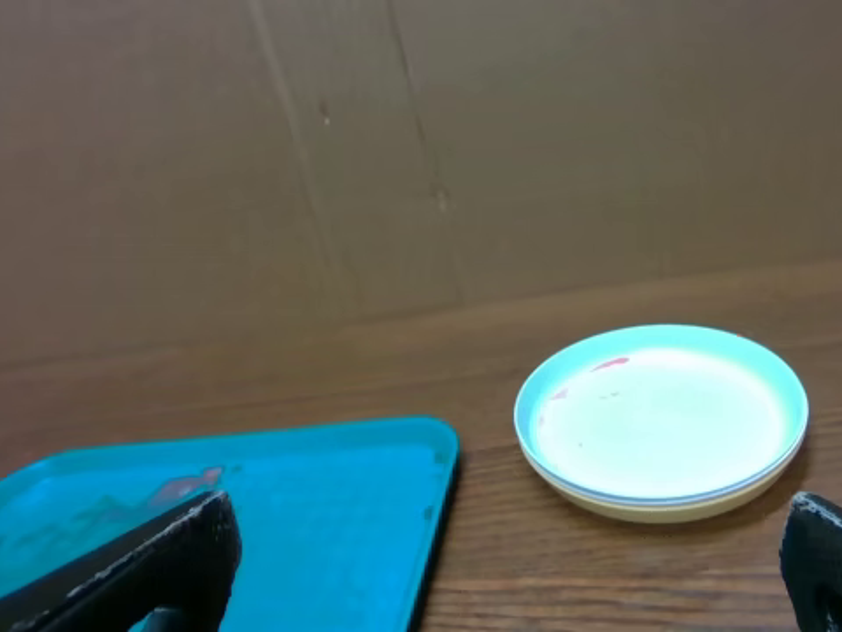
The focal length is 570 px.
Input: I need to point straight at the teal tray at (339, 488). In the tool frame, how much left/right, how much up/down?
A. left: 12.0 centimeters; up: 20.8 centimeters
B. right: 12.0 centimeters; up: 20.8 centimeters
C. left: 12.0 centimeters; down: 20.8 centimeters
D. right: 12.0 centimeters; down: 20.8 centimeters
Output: C
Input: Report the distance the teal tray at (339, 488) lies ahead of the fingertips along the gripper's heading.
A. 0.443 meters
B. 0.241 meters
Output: B
